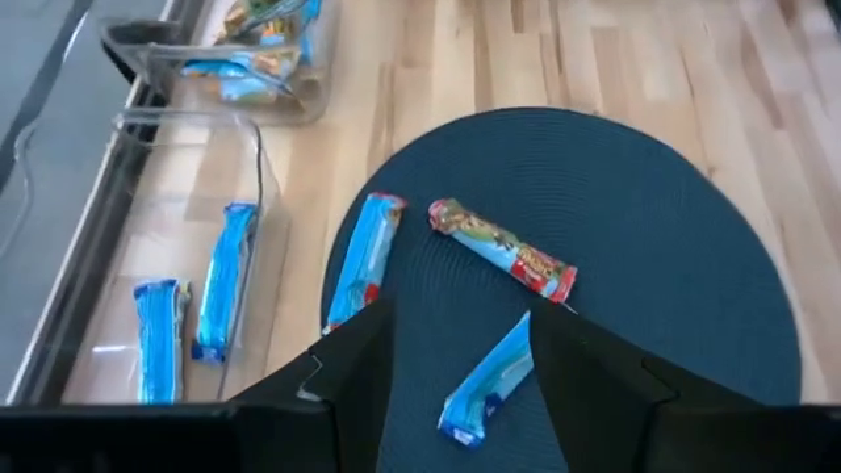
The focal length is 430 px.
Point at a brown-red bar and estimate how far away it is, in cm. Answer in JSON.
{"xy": [502, 250], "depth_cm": 34.1}
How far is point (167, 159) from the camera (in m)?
0.406
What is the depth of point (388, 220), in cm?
35.4
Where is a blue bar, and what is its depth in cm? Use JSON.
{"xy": [364, 260], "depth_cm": 33.6}
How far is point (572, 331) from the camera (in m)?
0.084
